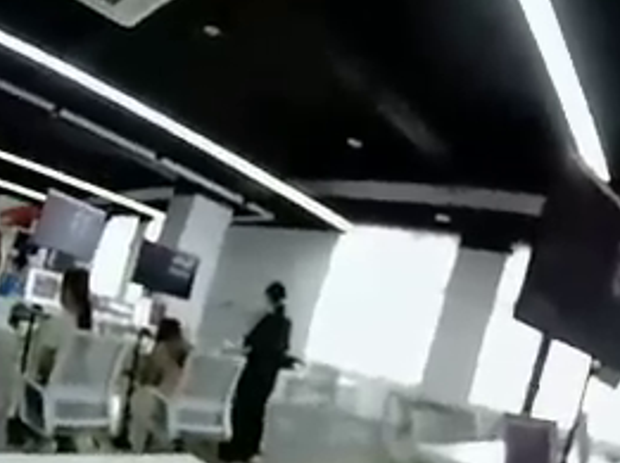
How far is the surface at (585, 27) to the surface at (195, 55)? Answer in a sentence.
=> Measured in 3D, the distance from the surface at (585, 27) to the surface at (195, 55) is 2.57 m.
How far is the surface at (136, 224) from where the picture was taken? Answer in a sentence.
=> The surface at (136, 224) lies at roughly 7.01 m from the camera.
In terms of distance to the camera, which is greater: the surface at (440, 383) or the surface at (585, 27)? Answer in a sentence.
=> Depth comparison of the surface at (440, 383) and the surface at (585, 27): the farther is the surface at (440, 383).
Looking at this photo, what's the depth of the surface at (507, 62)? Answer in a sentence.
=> Looking through the camera, the surface at (507, 62) is about 2.69 m away.
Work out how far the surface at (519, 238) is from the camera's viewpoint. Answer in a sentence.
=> Seen from the camera, the surface at (519, 238) lies at a depth of 4.86 m.
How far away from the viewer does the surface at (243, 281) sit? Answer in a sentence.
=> From where the picture was taken, the surface at (243, 281) is about 6.70 m away.
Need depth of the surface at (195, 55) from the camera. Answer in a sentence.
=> Along the camera's viewing axis, the surface at (195, 55) is 3.52 m out.
